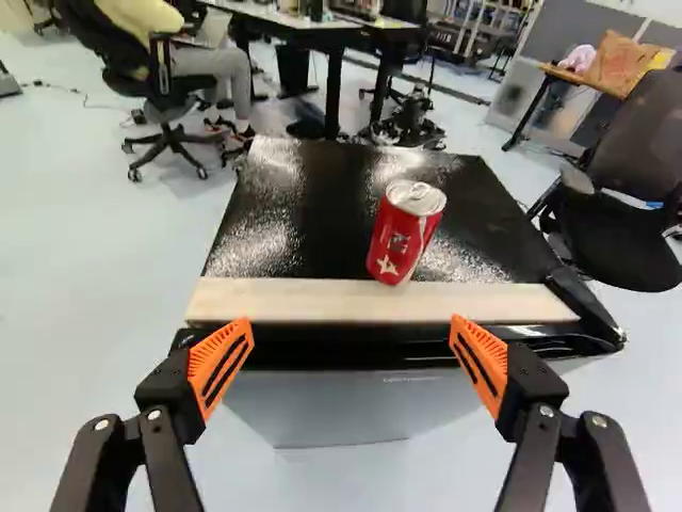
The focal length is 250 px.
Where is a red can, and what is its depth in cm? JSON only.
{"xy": [404, 234], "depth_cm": 23.0}
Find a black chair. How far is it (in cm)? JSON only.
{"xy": [613, 241], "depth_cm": 100.1}
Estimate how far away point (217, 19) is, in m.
1.412
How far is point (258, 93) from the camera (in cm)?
279.4
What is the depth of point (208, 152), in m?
1.901
